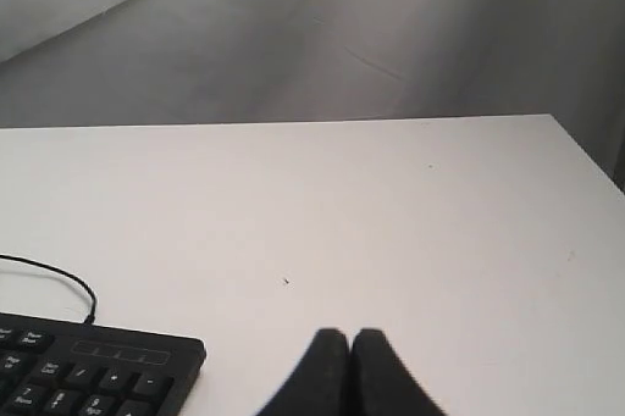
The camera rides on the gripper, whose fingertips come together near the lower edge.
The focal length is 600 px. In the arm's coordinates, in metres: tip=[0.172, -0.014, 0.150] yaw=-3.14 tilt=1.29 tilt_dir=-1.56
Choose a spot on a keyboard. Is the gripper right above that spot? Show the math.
Keyboard: at (67, 406)
Spot straight below the gripper: below the picture
Error right in the picture ≈ -0.145 m
Error up in the picture ≈ 0.125 m
Picture right, in the arm's axes = (cos(yaw), sin(yaw)) = (cos(-3.14), sin(-3.14)) = (-1.000, -0.002)
Picture up, in the arm's axes = (-sin(yaw), cos(yaw)) = (0.002, -1.000)
Move = error right · picture right + error up · picture up = -0.145 · (-1.000, -0.002) + 0.125 · (0.002, -1.000) = (0.145, -0.125) m
Target = tip + move = (0.172, -0.014) + (0.145, -0.125) = (0.317, -0.139) m
Length of the move = √(0.145² + (-0.125)²) = 0.191 m
Lined up (within 0.02 m)? 0.191 ≥ 0.02, so no
